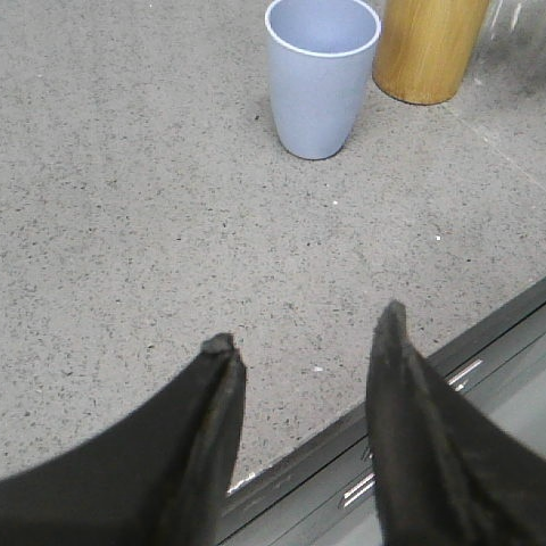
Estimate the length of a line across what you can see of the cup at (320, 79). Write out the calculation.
Real size ≈ 6.7 cm
Edges: (270, 79), (366, 79)
Size in pixels = 366 - 270 = 96 px
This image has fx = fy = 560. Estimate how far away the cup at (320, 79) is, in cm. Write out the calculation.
Distance = focal length × real size / size in pixels = 560 × 6.7 / 96 = 39.1 cm
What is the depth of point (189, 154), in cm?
44.0
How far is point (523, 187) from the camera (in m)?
0.447
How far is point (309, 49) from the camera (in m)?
0.428
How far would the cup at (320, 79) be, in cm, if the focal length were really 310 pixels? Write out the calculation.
Distance = focal length × real size / size in pixels = 310 × 6.7 / 96 = 21.6 cm
